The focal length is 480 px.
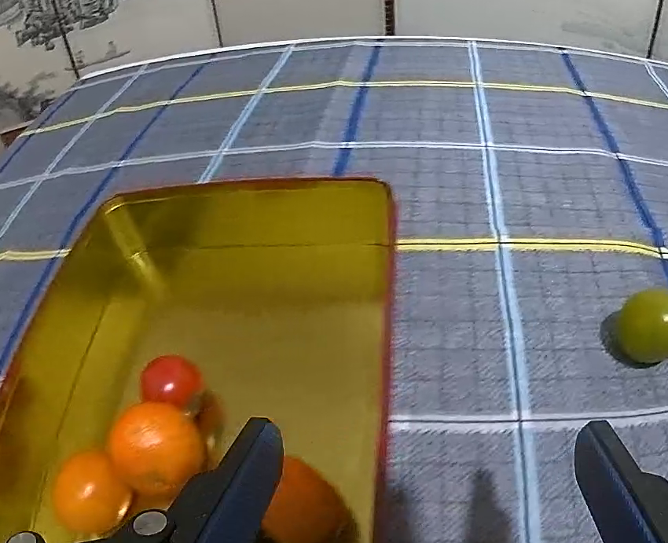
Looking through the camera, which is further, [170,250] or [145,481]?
[170,250]

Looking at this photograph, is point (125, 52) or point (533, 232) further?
point (125, 52)

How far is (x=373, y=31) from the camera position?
84.0 cm

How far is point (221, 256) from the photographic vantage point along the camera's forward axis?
0.944 feet

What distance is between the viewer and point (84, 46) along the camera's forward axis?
1.14 m

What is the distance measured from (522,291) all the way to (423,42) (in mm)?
374

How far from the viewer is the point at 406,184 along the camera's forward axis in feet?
1.03

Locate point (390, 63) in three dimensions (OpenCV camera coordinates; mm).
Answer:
(51, -214, 462)

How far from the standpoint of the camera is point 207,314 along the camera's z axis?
0.855 ft

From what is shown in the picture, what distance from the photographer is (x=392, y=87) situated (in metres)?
0.42

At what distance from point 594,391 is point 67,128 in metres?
0.57

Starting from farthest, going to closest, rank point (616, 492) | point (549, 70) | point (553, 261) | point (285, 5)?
point (285, 5) → point (549, 70) → point (553, 261) → point (616, 492)

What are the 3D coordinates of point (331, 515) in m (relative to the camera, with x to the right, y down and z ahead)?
(-0.004, 0.085, 0.154)

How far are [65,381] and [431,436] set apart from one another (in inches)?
7.59

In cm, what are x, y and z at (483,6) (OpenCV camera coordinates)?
(24.6, -48.1, 74.3)

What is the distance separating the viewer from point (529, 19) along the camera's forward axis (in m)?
0.74

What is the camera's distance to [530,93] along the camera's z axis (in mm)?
394

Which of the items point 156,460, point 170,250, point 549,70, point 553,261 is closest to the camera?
point 156,460

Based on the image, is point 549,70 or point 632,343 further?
point 549,70

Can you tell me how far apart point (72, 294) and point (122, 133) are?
0.843 feet

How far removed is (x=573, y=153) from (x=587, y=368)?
190 millimetres

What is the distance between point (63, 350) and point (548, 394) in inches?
9.76

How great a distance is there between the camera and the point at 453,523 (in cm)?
16.7
